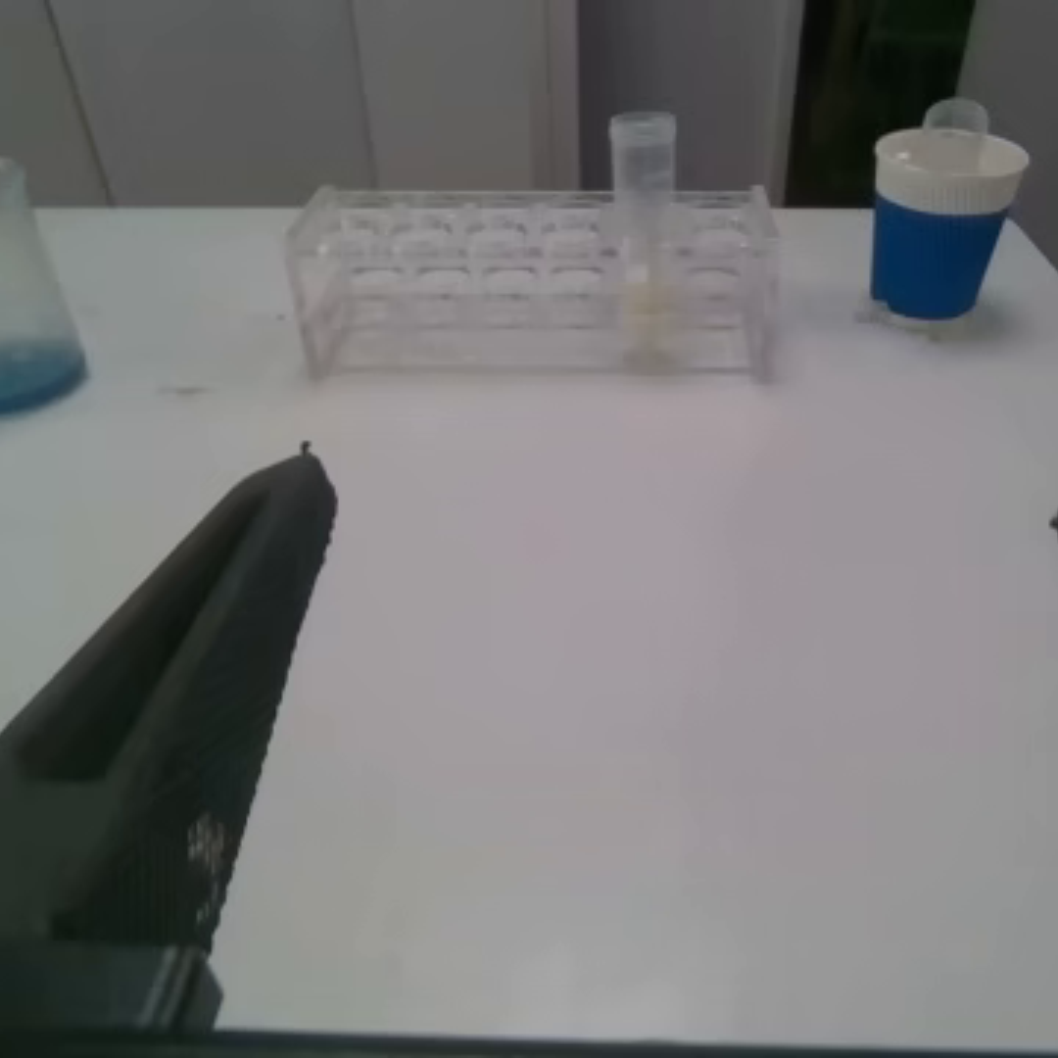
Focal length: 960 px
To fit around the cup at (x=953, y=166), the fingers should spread 7 centimetres.
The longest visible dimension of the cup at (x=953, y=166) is 11 centimetres.
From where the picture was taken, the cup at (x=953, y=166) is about 48 centimetres away.
